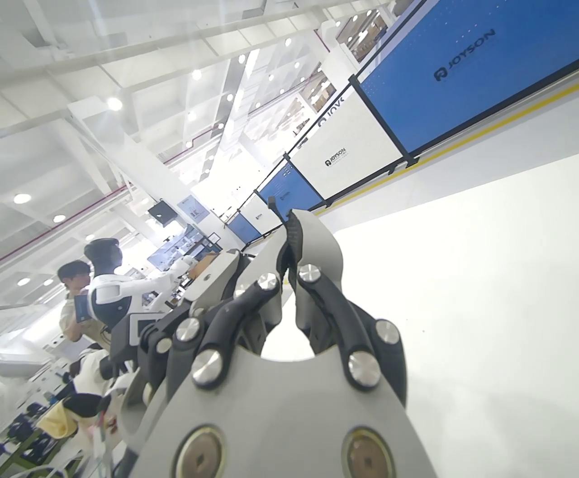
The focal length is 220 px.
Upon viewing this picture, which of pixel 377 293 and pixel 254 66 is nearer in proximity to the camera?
pixel 377 293

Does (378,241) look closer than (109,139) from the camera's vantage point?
Yes

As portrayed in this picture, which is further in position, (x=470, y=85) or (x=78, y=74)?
(x=78, y=74)

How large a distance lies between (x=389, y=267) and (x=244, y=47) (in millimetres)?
5681

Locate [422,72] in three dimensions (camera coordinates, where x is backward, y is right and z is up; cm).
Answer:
(-168.2, 106.5, 130.6)

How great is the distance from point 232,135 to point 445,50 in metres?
5.541

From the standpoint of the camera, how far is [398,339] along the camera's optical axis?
6.7 centimetres

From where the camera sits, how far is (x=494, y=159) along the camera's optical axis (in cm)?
138.6

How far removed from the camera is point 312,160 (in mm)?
2802

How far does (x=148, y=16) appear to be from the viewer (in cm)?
320.8

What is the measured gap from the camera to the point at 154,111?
4.333 metres

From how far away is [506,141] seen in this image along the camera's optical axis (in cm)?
141.6

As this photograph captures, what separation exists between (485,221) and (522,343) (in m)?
0.192

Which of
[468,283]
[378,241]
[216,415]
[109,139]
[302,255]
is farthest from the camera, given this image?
[109,139]

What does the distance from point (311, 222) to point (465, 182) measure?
71.21 inches

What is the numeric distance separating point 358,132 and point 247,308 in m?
2.552

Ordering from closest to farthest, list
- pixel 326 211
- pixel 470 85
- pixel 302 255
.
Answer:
pixel 302 255 < pixel 470 85 < pixel 326 211

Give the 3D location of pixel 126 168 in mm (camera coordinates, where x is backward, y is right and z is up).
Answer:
(-3712, -3086, 1139)

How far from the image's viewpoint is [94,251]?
4.484 ft

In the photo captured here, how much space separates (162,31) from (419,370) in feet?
18.088

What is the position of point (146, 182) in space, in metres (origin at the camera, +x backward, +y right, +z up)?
(-3.876, -2.826, 0.924)

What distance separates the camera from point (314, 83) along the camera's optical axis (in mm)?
5876

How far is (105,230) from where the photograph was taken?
16.898ft
